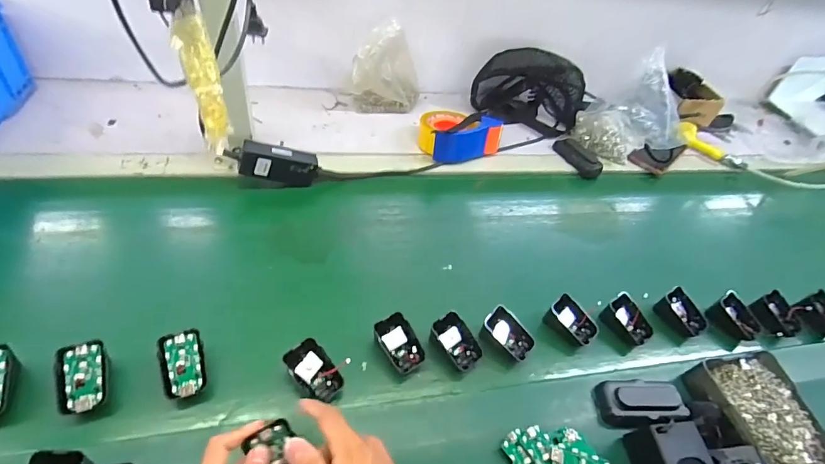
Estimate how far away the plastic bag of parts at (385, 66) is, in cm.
84.8
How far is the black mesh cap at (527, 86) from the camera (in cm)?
94.1
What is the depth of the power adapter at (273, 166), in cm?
67.5
